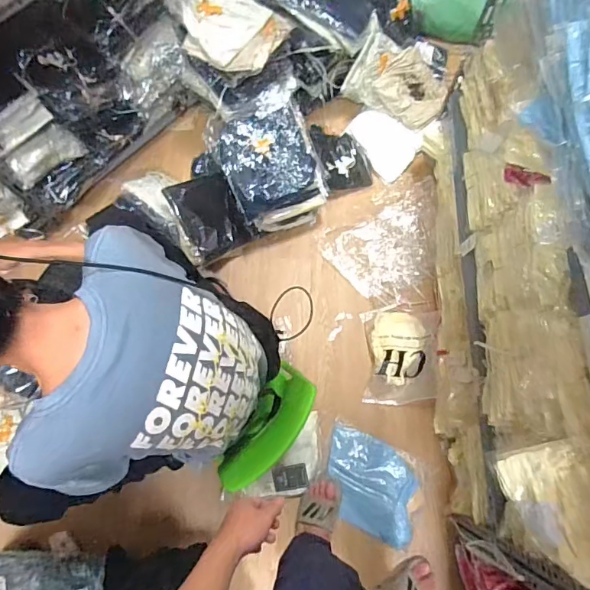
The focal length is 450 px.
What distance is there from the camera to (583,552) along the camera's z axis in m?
0.71

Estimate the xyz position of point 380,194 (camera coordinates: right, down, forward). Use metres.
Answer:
(0.317, -0.372, 1.651)

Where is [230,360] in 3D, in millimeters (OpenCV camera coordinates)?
(-114, 115, 801)

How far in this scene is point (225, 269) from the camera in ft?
5.14

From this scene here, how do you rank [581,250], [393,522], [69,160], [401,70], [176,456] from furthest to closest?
[401,70] → [69,160] → [393,522] → [176,456] → [581,250]

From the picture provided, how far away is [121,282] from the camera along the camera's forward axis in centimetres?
68.1

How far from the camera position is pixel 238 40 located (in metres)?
1.35

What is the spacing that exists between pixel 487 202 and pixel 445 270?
433 mm

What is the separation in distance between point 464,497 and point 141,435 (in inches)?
39.74

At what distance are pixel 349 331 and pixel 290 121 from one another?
71.5 centimetres

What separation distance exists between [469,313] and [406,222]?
19.05 inches

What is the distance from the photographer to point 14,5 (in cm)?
104.6

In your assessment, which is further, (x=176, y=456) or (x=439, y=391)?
(x=439, y=391)

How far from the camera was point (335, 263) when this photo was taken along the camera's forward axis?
160.4 centimetres

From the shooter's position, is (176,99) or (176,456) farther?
(176,99)

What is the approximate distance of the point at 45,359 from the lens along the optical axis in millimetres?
655

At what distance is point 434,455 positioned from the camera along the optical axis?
144.2 cm

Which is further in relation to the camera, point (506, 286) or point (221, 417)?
point (506, 286)

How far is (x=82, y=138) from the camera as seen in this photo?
1524mm

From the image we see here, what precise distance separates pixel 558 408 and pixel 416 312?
2.511 ft

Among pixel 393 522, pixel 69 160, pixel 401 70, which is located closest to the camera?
pixel 393 522

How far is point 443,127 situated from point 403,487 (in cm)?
117.4

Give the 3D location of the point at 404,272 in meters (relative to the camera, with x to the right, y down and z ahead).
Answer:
(0.383, -0.080, 1.572)
